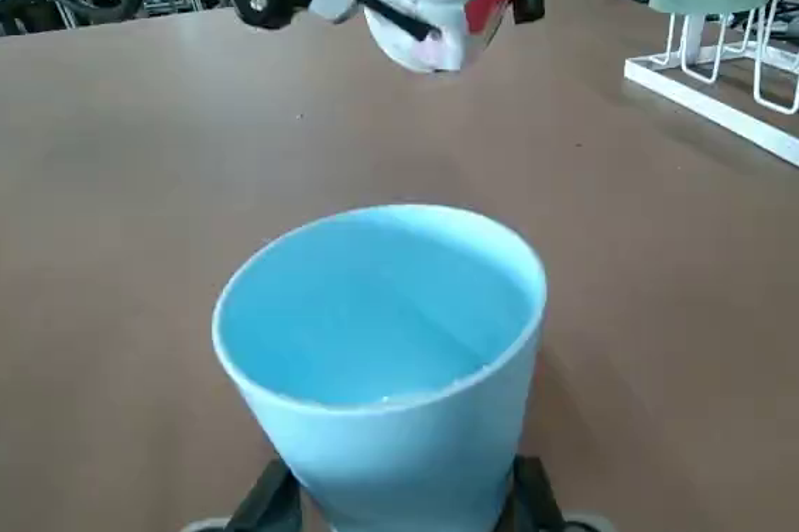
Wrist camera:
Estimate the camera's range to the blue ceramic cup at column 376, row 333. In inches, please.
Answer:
6.8 inches
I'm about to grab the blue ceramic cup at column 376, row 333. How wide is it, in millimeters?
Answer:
71 millimeters
